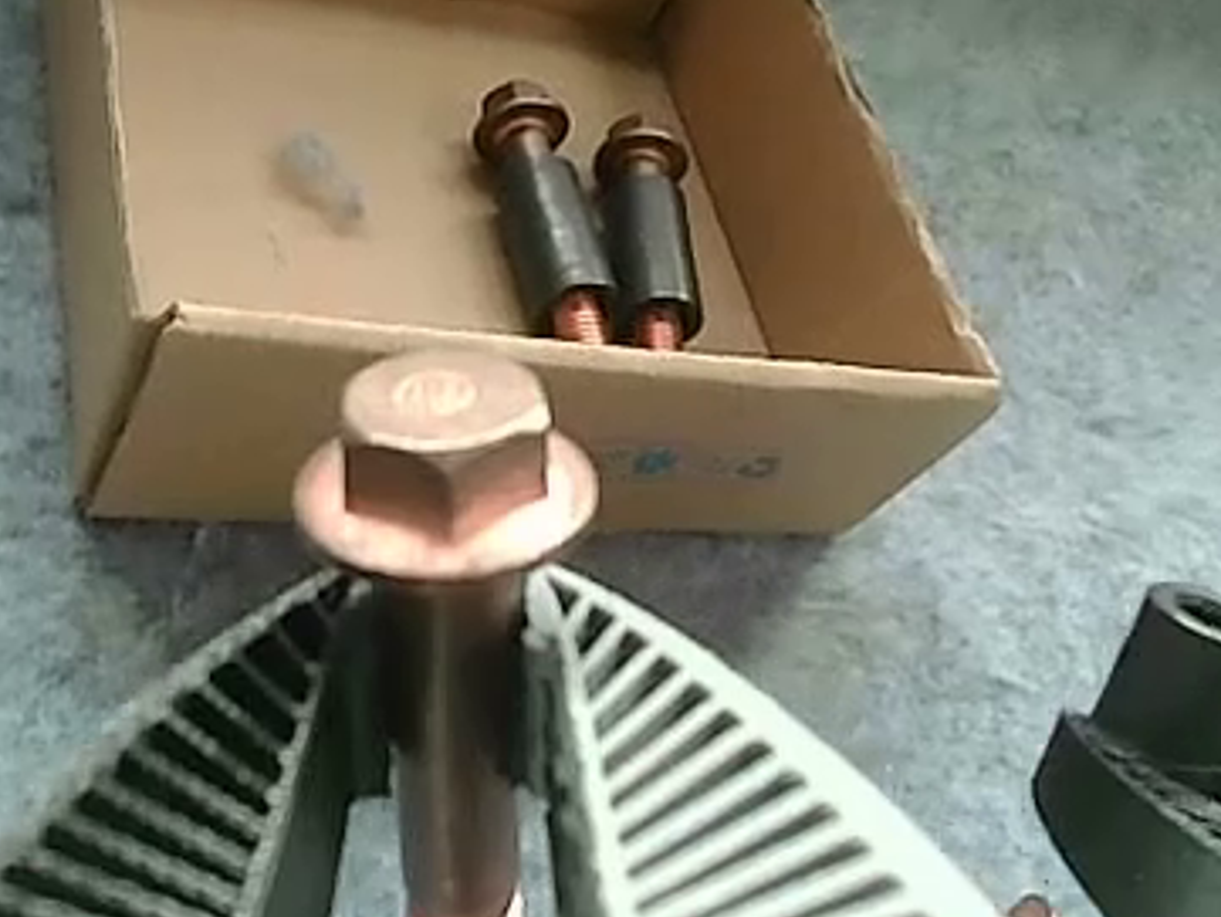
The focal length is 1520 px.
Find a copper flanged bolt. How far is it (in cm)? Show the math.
Pixel: (549, 231)
Edges: (502, 229), (586, 203)
Size in the image = √((586 - 502)² + (229 - 203)²) = 88 px
Real size ≈ 1.8 cm
Distance from the camera = focal length · real size / size in the image = 1520 · 1.8 / 88 = 31.1 cm
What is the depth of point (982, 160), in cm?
41.3
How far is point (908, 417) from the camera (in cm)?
26.8
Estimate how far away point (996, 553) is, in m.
0.322
